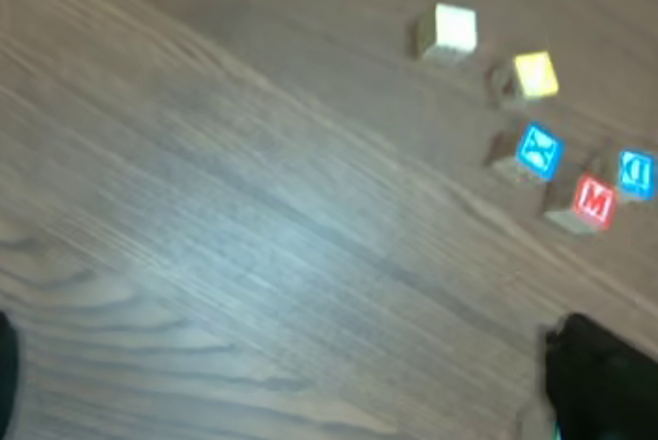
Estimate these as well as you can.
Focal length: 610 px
How deep is the bird block located at 449,25 relative to the fingertips, in the gripper's pointing direction?
a) 13.3in
b) 27.7in
c) 9.2in
d) 19.2in
a) 13.3in
Does the bird block located at 449,25 appear on the left or right relative to the tool tip?
a) left
b) right
b) right
